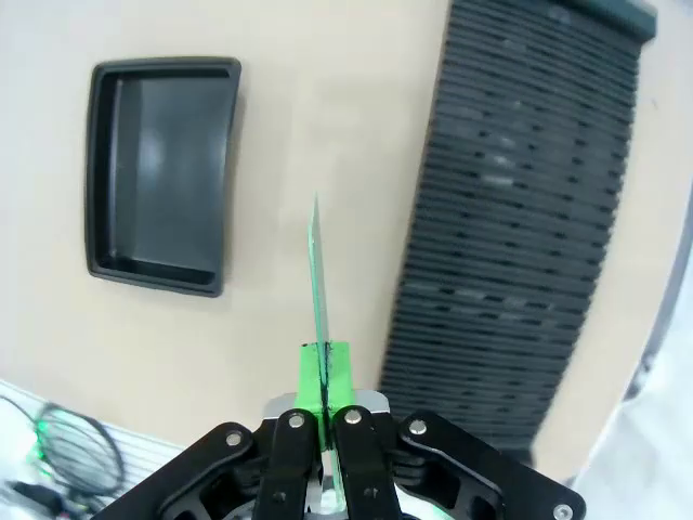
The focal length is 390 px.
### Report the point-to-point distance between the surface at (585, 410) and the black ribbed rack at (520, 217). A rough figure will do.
257 millimeters

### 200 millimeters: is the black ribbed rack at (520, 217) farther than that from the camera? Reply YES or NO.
YES

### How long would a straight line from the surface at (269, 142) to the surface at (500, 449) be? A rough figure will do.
368 millimeters

